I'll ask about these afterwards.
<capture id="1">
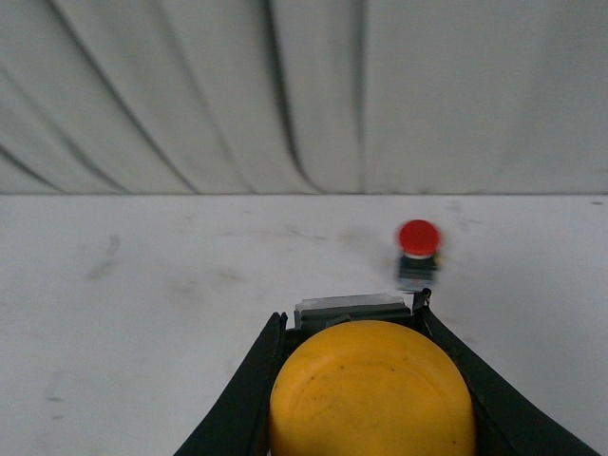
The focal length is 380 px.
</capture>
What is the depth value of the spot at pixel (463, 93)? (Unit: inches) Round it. The spot at pixel (463, 93) sits about 12 in away.
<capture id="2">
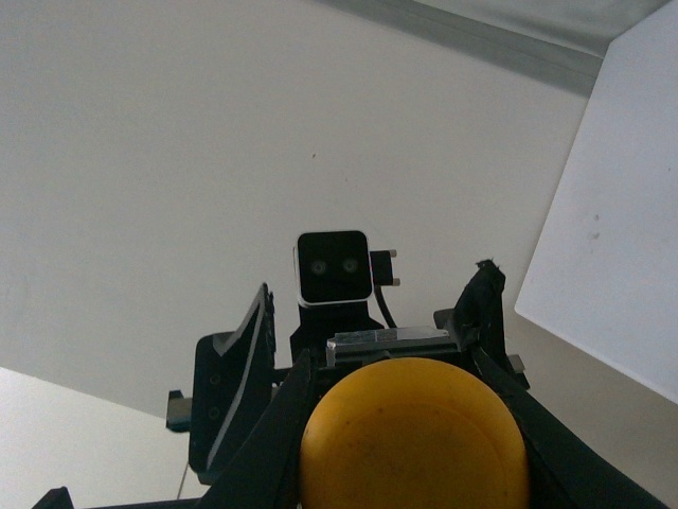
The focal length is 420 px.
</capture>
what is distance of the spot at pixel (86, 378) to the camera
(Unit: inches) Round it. Roughly 31 in from the viewpoint.
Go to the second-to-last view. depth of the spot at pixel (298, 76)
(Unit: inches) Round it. I'd say 12 in.
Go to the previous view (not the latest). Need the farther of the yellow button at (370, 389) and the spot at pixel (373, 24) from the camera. The spot at pixel (373, 24) is the farther one.
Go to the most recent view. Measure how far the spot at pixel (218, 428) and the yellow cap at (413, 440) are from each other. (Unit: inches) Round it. Roughly 6 in in a straight line.
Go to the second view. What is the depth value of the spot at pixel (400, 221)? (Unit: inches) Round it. Its depth is about 30 in.
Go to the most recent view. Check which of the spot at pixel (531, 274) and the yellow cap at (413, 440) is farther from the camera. The spot at pixel (531, 274), it's more distant.
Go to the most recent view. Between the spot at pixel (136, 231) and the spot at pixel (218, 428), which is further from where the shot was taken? The spot at pixel (136, 231) is more distant.
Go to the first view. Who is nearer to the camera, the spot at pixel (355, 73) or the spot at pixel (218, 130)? The spot at pixel (355, 73) is nearer the lens.
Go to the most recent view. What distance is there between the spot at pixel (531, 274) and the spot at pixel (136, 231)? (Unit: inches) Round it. approx 29 in
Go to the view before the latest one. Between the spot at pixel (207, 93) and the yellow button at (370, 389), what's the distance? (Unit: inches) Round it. ~13 in
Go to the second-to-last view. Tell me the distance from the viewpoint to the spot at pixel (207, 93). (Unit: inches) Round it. That's 13 in.
